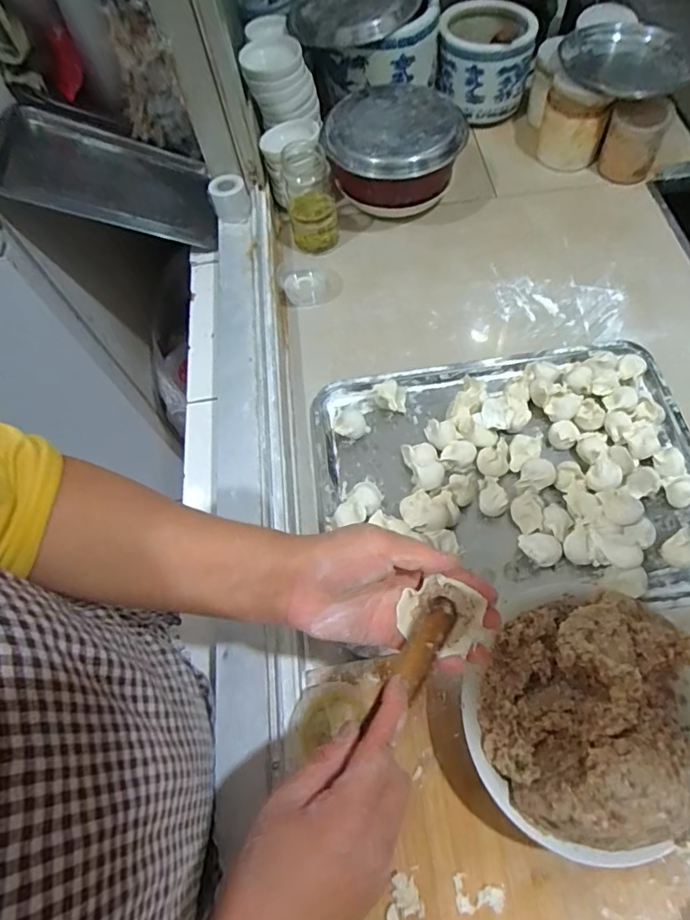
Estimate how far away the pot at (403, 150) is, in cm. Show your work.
Opposite edges: (320, 138), (468, 138)
Actual span ≈ 22.0 cm
Apparent span = 468 - 320 = 148 px
Focal length ≈ 520 px
Distance = focal length * actual span / apparent span = 520 * 22.0 / 148 = 77.3 cm
